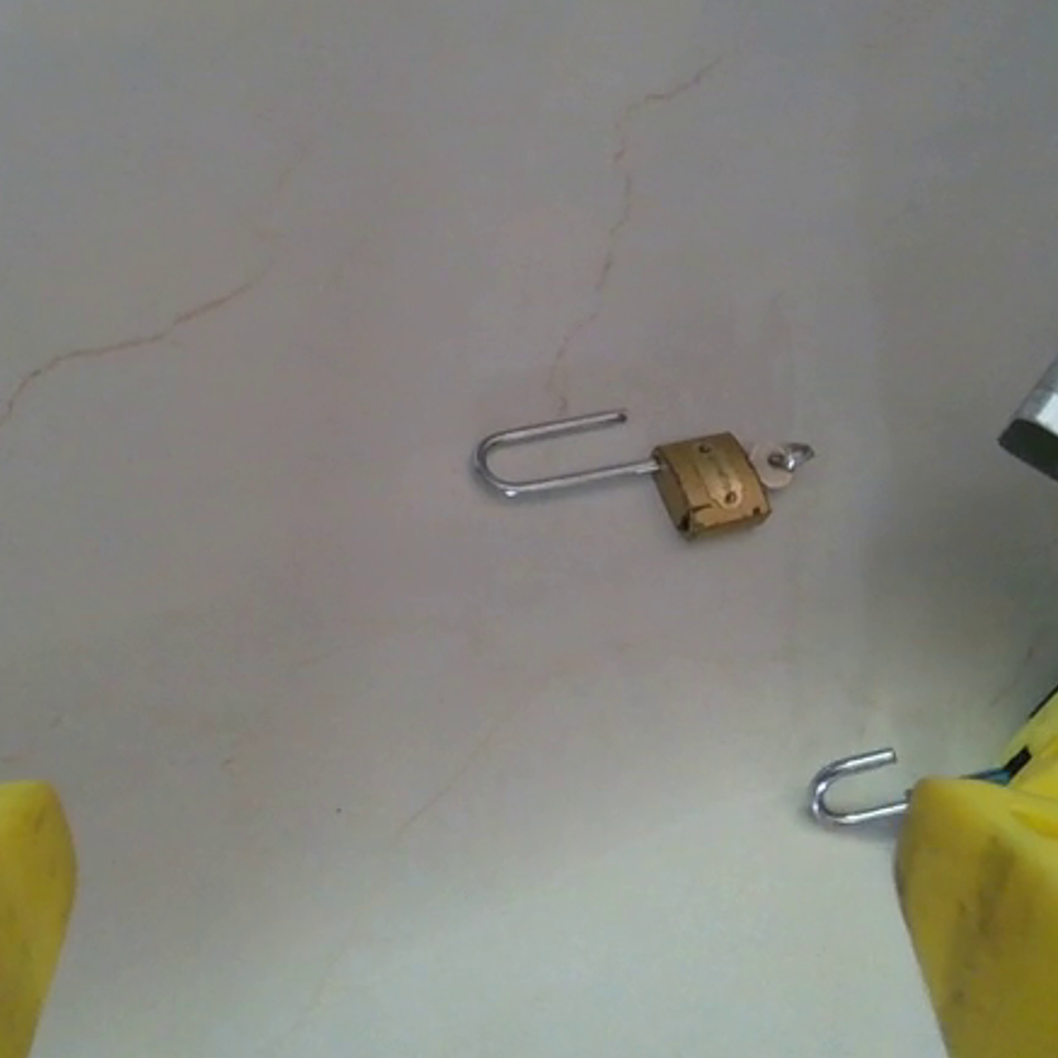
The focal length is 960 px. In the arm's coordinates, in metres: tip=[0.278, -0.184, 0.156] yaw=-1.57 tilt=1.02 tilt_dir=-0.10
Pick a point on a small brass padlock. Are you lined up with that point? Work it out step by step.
Small brass padlock: at (713, 480)
Spot straight below the gripper: (381, 969)
Offset right in the picture ≈ 0.089 m
Offset up in the picture ≈ 0.126 m
Picture right, in the arm's axes = (cos(yaw), sin(yaw)) = (cos(-1.57), sin(-1.57)) = (0.001, -1.000)
Picture up, in the arm's axes = (-sin(yaw), cos(yaw)) = (1.000, 0.001)
Move = offset right * picture right + offset up * picture up = 0.089 * (0.001, -1.000) + 0.126 * (1.000, 0.001) = (0.126, -0.089) m
New position = tip + move = (0.278, -0.184) + (0.126, -0.089) = (0.404, -0.273) m
Distance to move = sqrt(0.126^2 + (-0.089)^2) = 0.154 m
Lined up (within 0.02 m)? 0.154 >= 0.02, so no
